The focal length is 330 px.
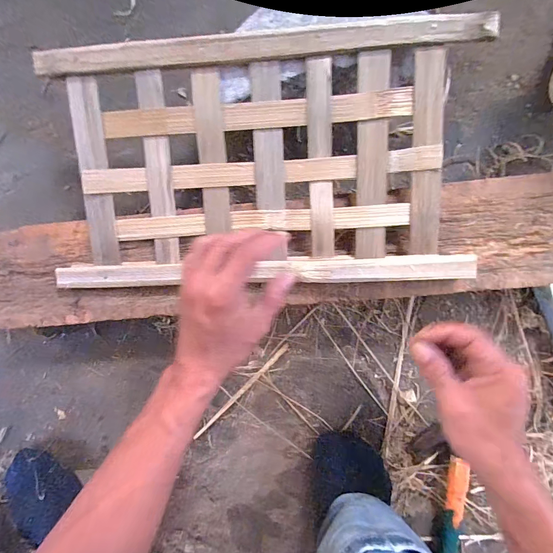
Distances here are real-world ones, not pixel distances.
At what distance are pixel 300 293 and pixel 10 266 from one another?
316 mm

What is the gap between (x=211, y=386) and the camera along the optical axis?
0.27m

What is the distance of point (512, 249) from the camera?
1.069 feet

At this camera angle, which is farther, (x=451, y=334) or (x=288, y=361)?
(x=288, y=361)

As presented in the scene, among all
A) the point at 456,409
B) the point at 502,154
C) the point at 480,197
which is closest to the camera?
the point at 456,409

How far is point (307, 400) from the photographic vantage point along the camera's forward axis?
401 millimetres

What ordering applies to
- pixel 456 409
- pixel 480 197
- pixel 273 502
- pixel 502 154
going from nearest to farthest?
pixel 456 409 < pixel 480 197 < pixel 502 154 < pixel 273 502

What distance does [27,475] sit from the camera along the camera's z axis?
0.41 metres

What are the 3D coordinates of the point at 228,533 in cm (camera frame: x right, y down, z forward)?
(-6.2, 33.6, 43.0)

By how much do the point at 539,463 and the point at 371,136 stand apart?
0.41 metres

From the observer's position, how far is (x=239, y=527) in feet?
1.40

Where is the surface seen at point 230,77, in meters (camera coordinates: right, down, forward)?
(-0.043, -0.189, 0.309)

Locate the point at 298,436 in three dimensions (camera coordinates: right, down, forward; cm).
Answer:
(2.8, 19.7, 40.4)

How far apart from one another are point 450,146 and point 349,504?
40.0 cm

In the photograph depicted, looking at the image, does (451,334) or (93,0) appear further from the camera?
(93,0)

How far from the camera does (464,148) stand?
36.0 centimetres

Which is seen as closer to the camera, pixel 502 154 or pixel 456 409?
pixel 456 409

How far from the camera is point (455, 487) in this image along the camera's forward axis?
0.38m

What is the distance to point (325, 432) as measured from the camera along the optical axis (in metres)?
0.40

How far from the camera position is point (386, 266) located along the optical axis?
0.32 meters

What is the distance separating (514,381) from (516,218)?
6.66 inches

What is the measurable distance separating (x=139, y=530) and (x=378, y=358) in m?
0.28

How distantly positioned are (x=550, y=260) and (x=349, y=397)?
0.26 meters
